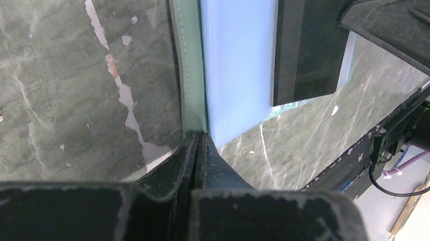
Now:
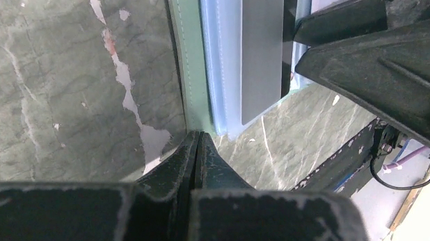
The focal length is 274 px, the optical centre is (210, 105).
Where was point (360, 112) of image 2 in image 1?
[360, 120]
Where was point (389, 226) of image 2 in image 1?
[390, 230]
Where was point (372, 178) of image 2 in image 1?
[372, 185]
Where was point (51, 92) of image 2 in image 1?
[57, 115]
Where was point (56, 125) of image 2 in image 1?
[62, 146]
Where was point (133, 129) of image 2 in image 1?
[135, 147]
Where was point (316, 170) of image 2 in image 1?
[316, 178]
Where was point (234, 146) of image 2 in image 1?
[233, 159]
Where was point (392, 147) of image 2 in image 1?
[392, 154]
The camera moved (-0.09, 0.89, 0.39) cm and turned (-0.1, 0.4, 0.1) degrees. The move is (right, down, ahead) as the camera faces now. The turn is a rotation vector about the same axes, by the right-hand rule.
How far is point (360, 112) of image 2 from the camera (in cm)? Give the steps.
In image 1: (360, 120)
Lens distortion: small
Without the rotation = (360, 120) rotated by (0.1, -0.4, -0.1) degrees = (358, 119)
Shift in y = 119 − 112 = 7 px, too small to triangulate
Depth ≈ 29.0 cm
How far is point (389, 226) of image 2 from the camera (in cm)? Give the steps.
In image 1: (390, 230)
Lens distortion: small
Without the rotation = (390, 230) rotated by (0.1, -0.4, -0.1) degrees = (387, 229)
Shift in y = 229 − 226 = 3 px, too small to triangulate
Depth ≈ 71.4 cm
